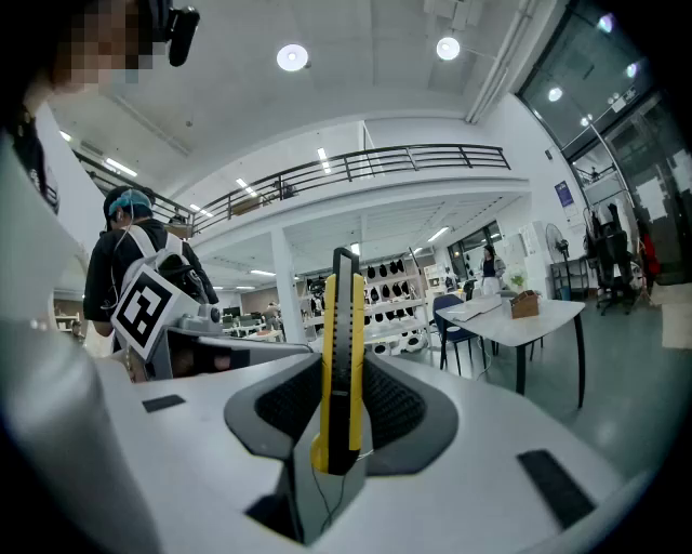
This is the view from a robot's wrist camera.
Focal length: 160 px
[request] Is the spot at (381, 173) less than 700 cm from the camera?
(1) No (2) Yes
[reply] 2
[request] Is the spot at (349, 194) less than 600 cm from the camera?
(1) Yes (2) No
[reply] 1
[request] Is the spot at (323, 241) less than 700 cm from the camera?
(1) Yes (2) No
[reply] 1
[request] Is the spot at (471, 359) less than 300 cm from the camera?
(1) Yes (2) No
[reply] 1
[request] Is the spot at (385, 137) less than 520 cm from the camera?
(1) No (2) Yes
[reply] 2
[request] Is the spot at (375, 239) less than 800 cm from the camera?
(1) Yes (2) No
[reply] 1
